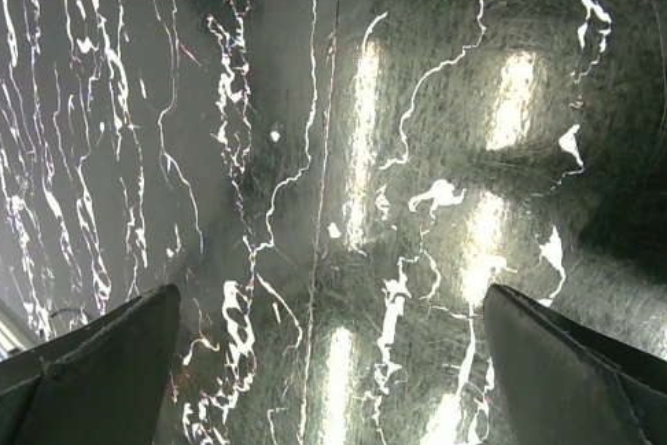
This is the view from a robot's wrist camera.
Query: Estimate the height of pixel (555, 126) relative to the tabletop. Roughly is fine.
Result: 0 millimetres.
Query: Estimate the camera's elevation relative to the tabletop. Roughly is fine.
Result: 161 millimetres.
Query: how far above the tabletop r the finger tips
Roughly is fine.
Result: 61 millimetres.
